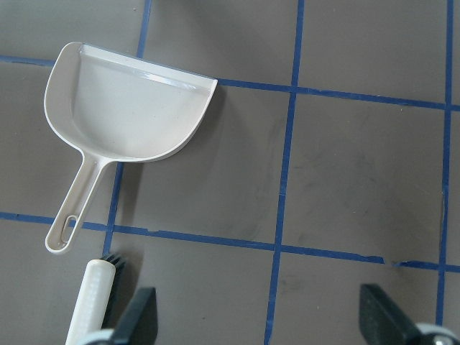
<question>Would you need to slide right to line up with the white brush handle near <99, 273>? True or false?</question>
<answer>False</answer>
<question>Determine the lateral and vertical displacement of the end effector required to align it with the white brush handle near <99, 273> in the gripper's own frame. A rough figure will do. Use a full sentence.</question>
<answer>To center the white brush handle near <99, 273> on the tool axis, the gripper moves 7 in to the left and 4 in down.</answer>
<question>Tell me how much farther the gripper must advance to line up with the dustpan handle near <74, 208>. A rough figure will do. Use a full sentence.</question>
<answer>The dustpan handle near <74, 208> lies ahead of the gripper tips, along the gripper axis, by 11 in.</answer>
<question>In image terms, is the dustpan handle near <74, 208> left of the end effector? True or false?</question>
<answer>True</answer>
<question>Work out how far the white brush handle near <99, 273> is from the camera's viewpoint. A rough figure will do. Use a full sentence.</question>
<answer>The white brush handle near <99, 273> has a depth from the camera of 17 in.</answer>
